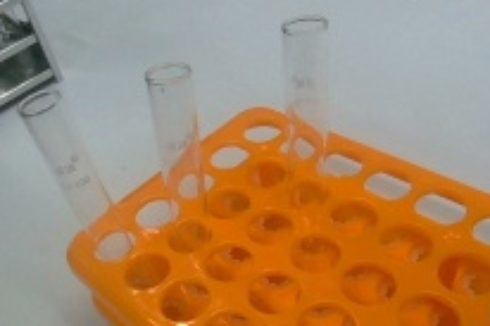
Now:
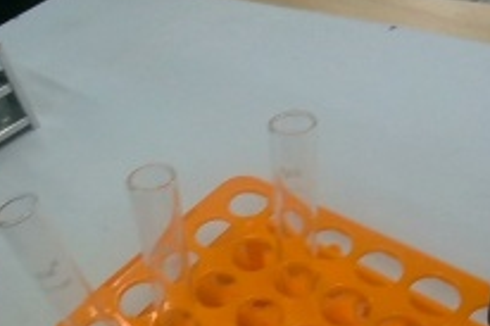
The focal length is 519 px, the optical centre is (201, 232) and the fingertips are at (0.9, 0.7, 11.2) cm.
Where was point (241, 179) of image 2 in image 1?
[257, 110]
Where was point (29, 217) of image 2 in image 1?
[51, 108]
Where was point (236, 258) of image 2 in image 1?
[249, 178]
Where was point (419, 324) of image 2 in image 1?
[424, 233]
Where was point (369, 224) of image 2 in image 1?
[379, 147]
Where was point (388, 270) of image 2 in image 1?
[397, 190]
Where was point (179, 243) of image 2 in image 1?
[196, 166]
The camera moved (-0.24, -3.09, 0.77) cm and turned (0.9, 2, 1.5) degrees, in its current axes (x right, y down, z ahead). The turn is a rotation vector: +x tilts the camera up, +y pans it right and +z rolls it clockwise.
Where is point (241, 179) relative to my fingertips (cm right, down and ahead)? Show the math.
Match in image 1: (257, 110)
Lens distortion: small
Without the rotation = (257, 110) rotated by (-0.9, -2, -1.5) degrees = (235, 118)
Parallax in y = 118 − 179 = -61 px
Pixels from centre = 118 − 232 = -114 px
Depth = (focal length × move down − pixels from centre × move ahead) / parallax = (519 × (-3.09) − (-114) × 0.77) / (-61) = (-1603.71 − (-87.78)) / (-61) = -1515.93 / (-61) = 24.9 cm
Right of the camera = (x − centre x) × depth / focal length = (241 − 201) × 24.9 / 519 = 1.9 cm
Down from the camera = (y − centre y) × depth / focal length = (179 − 232) × 24.9 / 519 = -2.5 cm
Offset = (right, down, depth) − fingertips = (1.9, -2.5, 24.9) − (0.9, 0.7, 11.2) = (1.0, -3.2, 13.7) cm
Would closing now pinch that exact spot? no
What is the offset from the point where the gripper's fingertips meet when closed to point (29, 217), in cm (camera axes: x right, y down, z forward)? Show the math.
Match in image 1: (51, 108)
Lens distortion: small
Without the rotation = (51, 108) rotated by (-0.9, -2, -1.5) degrees = (29, 120)
Parallax in y = 120 − 217 = -97 px
Pixels from centre = 120 − 232 = -112 px
Depth = (focal length × move down − pixels from centre × move ahead) / parallax = (519 × (-3.09) − (-112) × 0.77) / (-97) = (-1603.71 − (-86.24)) / (-97) = -1517.47 / (-97) = 15.6 cm
Right of the camera = (x − centre x) × depth / focal length = (29 − 201) × 15.6 / 519 = -5.2 cm
Down from the camera = (y − centre y) × depth / focal length = (217 − 232) × 15.6 / 519 = -0.5 cm
Offset = (right, down, depth) − fingertips = (-5.2, -0.5, 15.6) − (0.9, 0.7, 11.2) = (-6.1, -1.2, 4.4) cm
Would closing now pinch that exact spot? no
